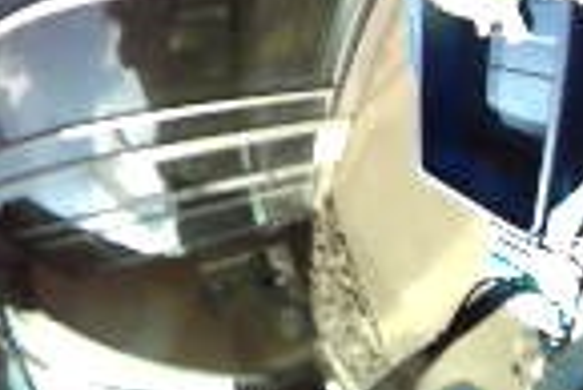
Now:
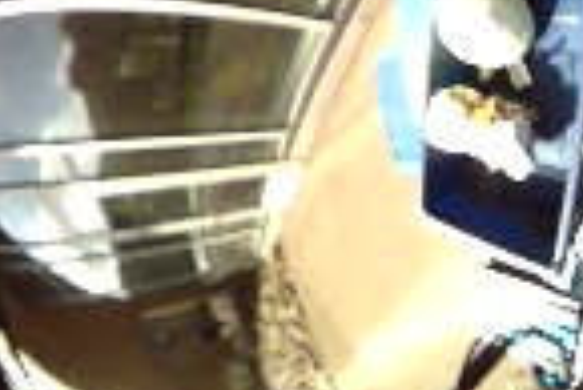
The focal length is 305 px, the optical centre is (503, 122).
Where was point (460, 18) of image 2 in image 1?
out of view
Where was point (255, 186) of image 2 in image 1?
[306, 143]
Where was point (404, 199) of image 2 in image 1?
hidden
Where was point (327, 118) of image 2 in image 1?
[371, 74]
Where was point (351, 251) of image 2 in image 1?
[395, 202]
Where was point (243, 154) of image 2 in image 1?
[294, 113]
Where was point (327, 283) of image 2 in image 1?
[372, 232]
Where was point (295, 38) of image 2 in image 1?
[335, 0]
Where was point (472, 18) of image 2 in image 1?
out of view
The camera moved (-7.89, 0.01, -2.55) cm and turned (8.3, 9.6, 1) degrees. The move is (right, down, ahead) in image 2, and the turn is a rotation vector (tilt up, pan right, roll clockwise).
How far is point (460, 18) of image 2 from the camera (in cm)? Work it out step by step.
Match in image 1: out of view, so can't triangulate
Depth ≈ 36.0 cm
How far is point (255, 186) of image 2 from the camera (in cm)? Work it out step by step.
Match in image 1: (306, 143)
Lens distortion: too large to triangulate
Depth ≈ 248.1 cm
